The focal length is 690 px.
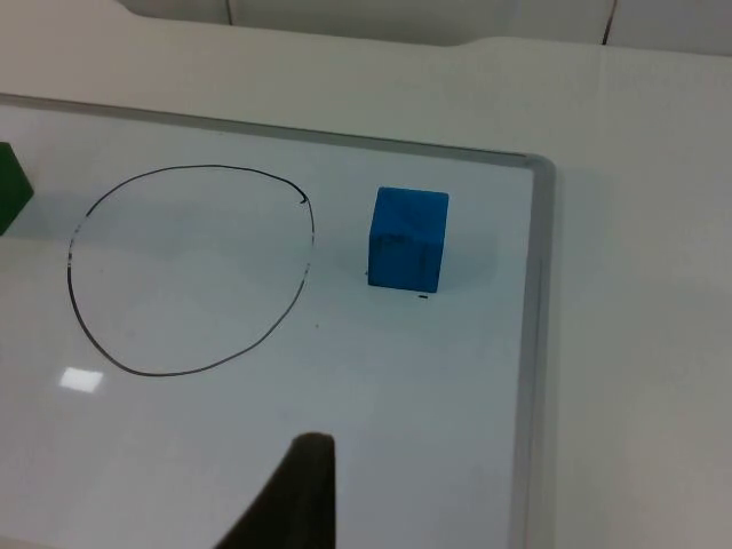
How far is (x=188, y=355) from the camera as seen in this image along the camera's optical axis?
45.2 cm

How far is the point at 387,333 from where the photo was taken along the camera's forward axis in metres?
0.460

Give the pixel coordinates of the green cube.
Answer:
[13,189]

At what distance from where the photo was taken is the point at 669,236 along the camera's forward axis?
0.523 metres

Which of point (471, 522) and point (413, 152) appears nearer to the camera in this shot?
point (471, 522)

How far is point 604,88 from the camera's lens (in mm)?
648

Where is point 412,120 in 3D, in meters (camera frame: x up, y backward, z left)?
(0.155, -0.621, -0.042)

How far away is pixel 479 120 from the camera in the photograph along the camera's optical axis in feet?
2.030

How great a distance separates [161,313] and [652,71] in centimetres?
50.5

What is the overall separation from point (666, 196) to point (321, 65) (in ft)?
1.110

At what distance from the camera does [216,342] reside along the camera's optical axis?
18.01 inches

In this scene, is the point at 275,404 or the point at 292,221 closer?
the point at 275,404

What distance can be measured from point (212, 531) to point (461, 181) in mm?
326

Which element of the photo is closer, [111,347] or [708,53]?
[111,347]

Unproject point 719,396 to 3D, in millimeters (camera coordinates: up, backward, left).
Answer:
(-63, -432, -218)

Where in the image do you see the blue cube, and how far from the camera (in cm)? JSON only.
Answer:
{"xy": [408, 239], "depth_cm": 44.7}

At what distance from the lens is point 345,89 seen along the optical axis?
2.141 feet

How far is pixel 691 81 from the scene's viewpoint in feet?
2.143

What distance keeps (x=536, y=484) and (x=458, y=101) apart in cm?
37.5
